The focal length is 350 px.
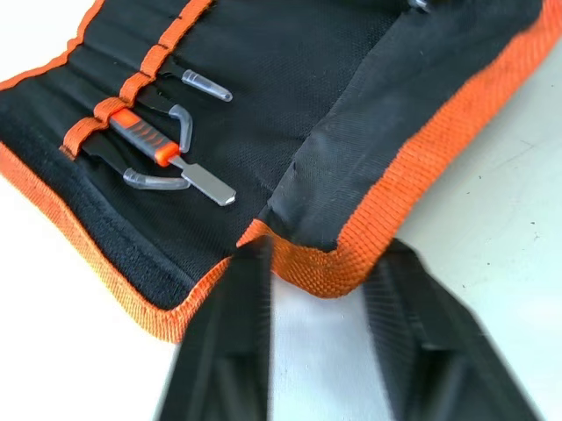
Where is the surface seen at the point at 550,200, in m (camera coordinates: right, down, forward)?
(0.075, -0.003, 0.096)

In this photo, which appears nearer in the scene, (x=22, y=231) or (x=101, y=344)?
(x=101, y=344)

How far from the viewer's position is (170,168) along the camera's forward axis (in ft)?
0.447

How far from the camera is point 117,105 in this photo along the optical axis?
152mm

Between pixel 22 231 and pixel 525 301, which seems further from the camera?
pixel 22 231

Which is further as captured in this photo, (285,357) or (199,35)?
(199,35)

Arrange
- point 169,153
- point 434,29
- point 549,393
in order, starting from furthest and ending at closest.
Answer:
point 169,153 > point 434,29 > point 549,393

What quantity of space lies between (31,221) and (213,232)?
0.083 m

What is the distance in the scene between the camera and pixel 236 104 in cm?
13.7

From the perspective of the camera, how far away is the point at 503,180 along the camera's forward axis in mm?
101

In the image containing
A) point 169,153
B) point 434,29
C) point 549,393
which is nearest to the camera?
point 549,393

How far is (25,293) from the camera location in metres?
0.127

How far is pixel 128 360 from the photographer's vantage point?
10.5 cm

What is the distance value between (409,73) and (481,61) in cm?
1.9

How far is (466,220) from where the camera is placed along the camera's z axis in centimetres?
9.9

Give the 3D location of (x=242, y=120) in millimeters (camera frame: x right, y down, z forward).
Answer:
(-14, -34, 131)

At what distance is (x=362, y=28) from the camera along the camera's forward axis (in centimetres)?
13.3

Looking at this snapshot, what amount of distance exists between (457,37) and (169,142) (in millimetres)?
106

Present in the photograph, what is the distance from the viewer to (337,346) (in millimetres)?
92

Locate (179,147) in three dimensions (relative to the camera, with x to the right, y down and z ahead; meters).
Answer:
(-0.040, -0.025, 0.138)

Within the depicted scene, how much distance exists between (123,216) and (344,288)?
0.278ft

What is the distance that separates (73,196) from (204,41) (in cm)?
8.8
